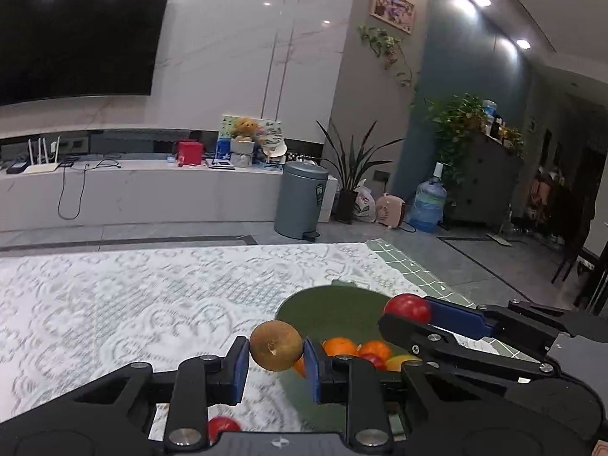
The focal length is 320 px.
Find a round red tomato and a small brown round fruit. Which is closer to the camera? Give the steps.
Round red tomato: pixel (409, 306), depth ≈ 18.8 cm
Small brown round fruit: pixel (274, 341), depth ≈ 14.5 cm
Depths: 14.5 < 18.8
Closer to the camera: small brown round fruit
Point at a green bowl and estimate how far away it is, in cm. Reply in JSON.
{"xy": [321, 314], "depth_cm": 38.5}
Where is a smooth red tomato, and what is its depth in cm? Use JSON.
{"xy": [219, 421], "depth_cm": 25.4}
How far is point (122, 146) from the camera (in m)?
1.626
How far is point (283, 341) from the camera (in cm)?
14.5
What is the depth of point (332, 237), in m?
1.926
